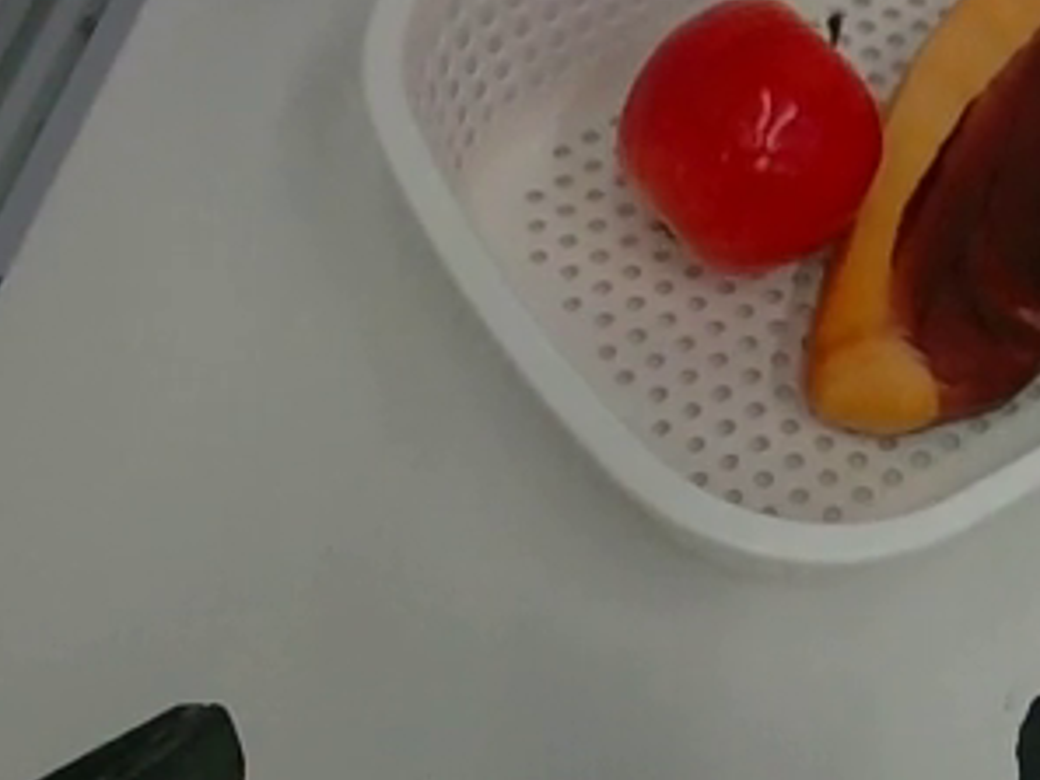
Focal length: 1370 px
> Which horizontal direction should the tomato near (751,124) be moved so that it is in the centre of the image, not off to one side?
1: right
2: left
2: left
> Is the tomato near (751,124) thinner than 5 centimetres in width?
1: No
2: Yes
1: No
